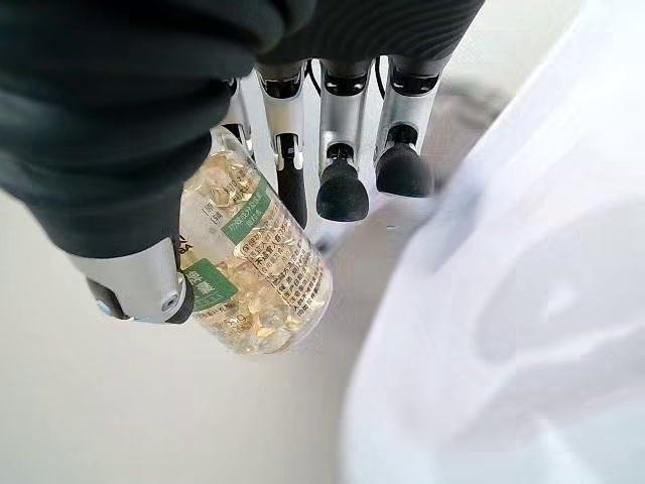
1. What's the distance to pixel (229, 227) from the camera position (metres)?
0.085 metres
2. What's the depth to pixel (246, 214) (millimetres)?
87 millimetres
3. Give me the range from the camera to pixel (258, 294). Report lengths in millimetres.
95 millimetres
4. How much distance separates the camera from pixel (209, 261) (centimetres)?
8.5 centimetres
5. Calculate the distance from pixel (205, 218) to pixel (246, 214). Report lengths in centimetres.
1.1 centimetres
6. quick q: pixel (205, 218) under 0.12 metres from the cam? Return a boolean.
true
